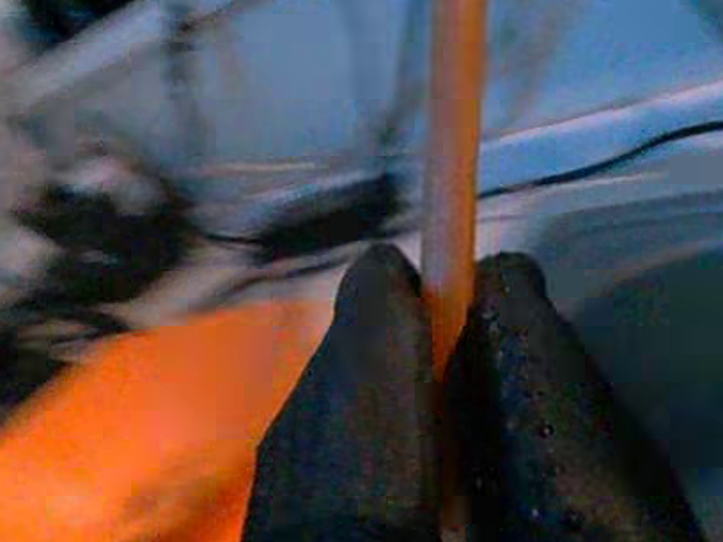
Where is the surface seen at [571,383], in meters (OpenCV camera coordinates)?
(0.020, 0.011, 0.068)

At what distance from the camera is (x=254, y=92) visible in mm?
581

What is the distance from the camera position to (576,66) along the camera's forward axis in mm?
437

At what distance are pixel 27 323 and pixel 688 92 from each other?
520 mm

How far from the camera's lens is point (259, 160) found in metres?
0.644

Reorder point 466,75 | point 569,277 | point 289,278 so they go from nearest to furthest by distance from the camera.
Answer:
point 466,75 → point 569,277 → point 289,278

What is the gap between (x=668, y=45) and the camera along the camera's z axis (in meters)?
0.399

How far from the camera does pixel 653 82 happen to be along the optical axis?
417 mm

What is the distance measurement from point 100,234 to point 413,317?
2.066ft

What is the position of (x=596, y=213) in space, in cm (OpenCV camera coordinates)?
(13.5, -3.3, 40.2)

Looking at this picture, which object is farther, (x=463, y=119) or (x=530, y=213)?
(x=530, y=213)

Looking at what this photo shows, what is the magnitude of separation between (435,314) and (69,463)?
1.087 feet

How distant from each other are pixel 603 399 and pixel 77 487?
0.346 meters

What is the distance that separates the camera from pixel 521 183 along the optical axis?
48.3cm

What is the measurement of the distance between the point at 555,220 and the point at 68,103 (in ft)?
1.806

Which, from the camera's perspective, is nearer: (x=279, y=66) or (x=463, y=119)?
(x=463, y=119)

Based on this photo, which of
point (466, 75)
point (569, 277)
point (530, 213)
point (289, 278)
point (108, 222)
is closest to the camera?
point (466, 75)

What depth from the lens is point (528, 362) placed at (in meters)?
0.070

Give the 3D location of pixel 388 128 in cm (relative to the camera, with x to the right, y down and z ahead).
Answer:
(2.0, -10.9, 53.8)

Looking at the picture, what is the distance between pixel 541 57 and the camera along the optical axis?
1.463 feet

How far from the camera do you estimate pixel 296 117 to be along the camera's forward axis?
0.579m

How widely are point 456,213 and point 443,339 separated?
0.015 metres
